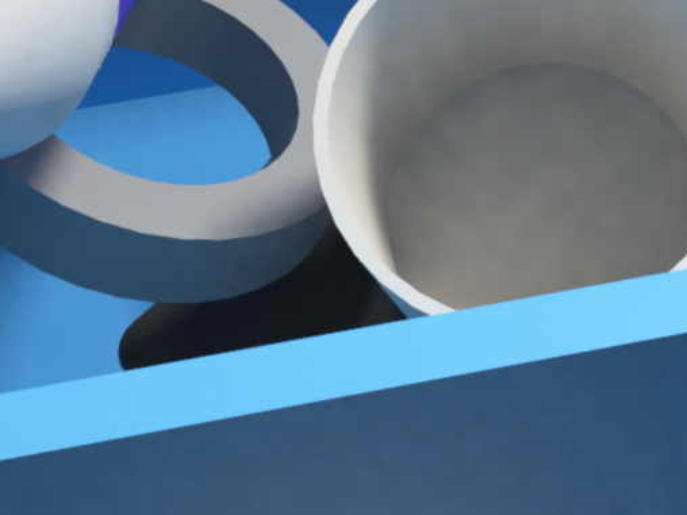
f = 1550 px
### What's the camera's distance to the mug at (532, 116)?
40.6 cm

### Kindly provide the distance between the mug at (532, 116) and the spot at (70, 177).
12.1 cm

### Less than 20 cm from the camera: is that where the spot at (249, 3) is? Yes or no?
No

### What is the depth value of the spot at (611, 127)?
40.2 cm

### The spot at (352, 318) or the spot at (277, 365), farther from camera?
The spot at (352, 318)

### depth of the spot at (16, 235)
37.5 cm

